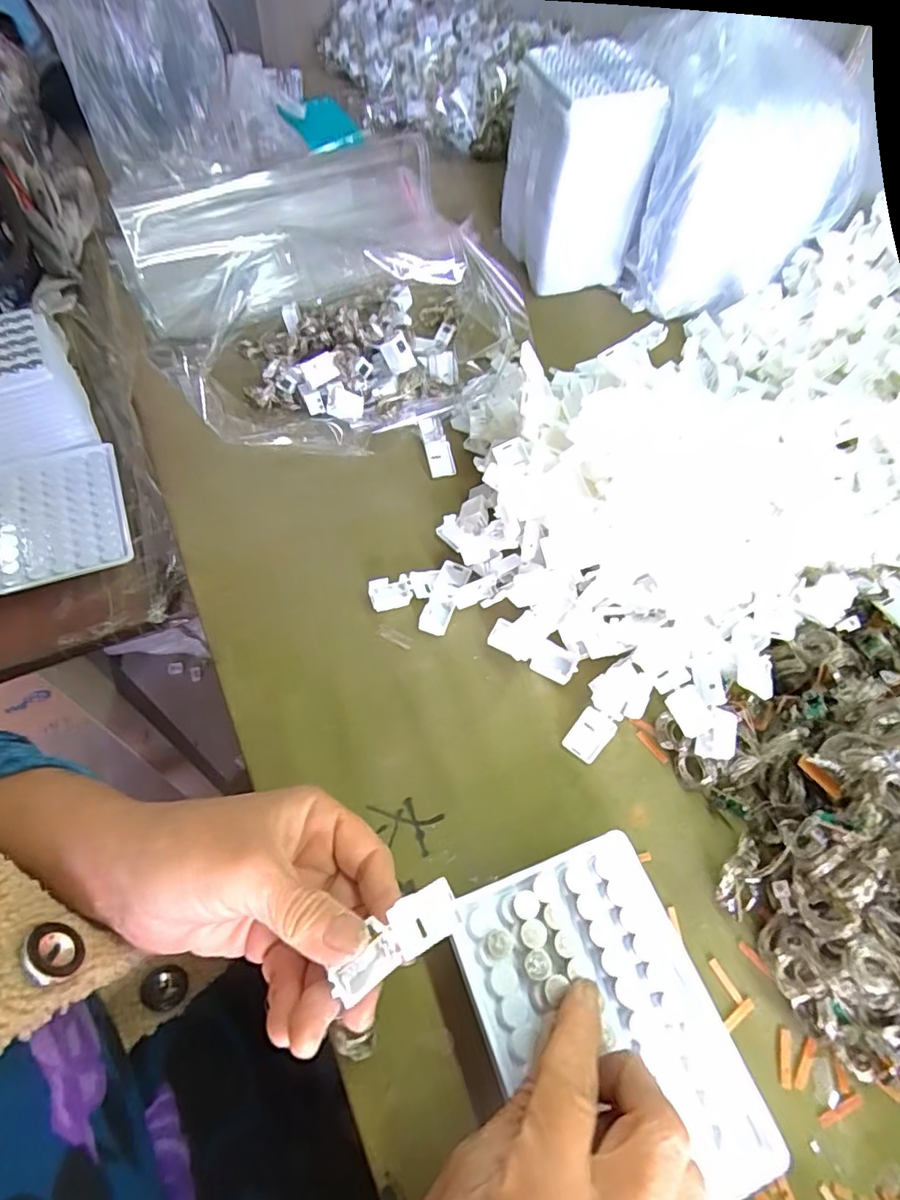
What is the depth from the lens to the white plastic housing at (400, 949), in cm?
22.6
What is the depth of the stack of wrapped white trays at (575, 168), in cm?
55.3
